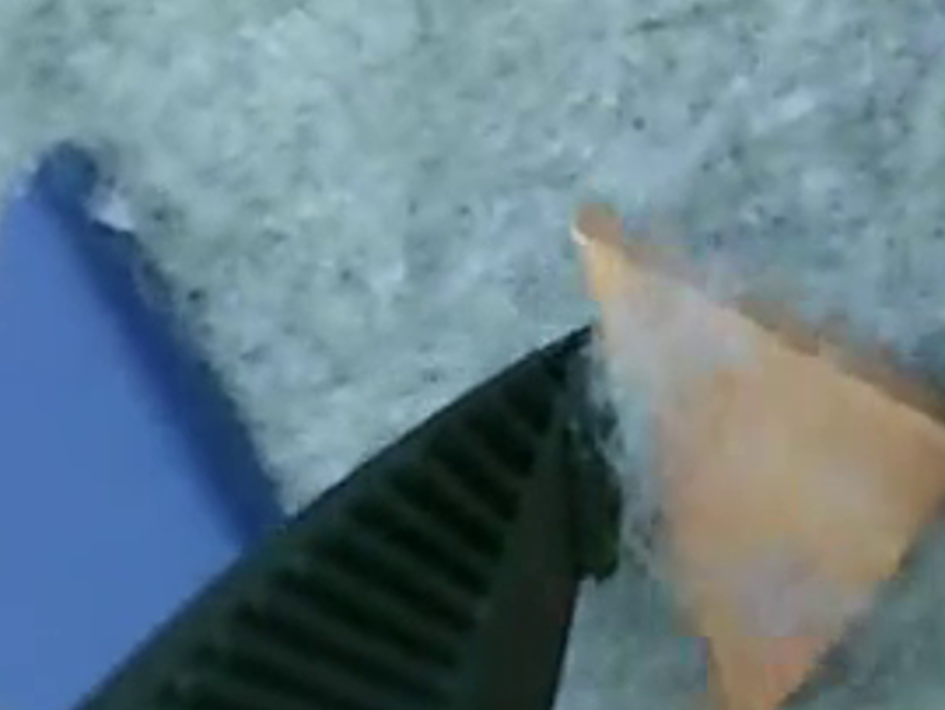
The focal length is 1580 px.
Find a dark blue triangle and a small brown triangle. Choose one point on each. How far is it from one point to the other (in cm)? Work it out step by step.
Dark blue triangle: at (61, 466), depth: about 11.5 cm
Small brown triangle: at (761, 487), depth: about 11.5 cm
Gap across the image: about 5.1 cm
Depth gap = 11.5 - 11.5 = 0.0 cm
Distance = sqrt(gap across the image^2 + depth gap^2) = sqrt(5.1^2 + 0.0^2) = 5.1 cm
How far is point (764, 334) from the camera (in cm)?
11.2
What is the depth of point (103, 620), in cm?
12.0
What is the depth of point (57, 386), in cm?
11.2
